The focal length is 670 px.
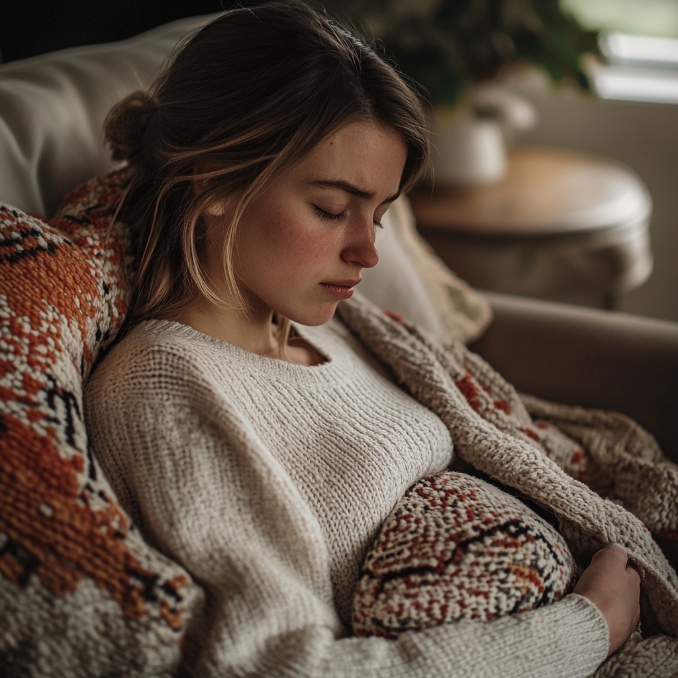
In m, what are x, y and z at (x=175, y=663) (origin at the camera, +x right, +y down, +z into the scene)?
(-0.13, 0.26, 0.53)

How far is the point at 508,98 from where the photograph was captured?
178 centimetres

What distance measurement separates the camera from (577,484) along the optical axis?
79cm

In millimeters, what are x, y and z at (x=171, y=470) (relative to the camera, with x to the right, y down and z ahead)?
(-147, 115, 586)

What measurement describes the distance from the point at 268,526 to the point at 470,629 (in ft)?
0.66

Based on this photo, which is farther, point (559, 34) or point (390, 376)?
point (559, 34)

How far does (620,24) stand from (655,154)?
0.41 meters

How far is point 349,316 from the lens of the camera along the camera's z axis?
1.01 m

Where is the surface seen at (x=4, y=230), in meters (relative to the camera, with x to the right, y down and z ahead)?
(-0.30, -0.10, 0.60)

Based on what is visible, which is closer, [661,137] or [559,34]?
[559,34]

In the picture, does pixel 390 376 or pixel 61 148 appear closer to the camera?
pixel 61 148

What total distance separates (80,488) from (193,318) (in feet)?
0.88

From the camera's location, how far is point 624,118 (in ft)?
7.06

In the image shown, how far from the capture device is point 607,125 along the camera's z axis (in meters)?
2.19

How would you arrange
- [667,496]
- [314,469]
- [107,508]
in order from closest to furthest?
1. [107,508]
2. [314,469]
3. [667,496]

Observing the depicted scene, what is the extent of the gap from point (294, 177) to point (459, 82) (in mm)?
1109

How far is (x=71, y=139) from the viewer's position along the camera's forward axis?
81 centimetres

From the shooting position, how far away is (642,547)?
769 millimetres

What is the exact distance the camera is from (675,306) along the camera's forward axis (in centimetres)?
227

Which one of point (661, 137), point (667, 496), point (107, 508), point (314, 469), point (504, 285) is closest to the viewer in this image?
point (107, 508)

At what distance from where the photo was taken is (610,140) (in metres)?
2.20

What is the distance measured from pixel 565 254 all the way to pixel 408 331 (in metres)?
0.72

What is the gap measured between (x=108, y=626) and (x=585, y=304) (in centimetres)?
210
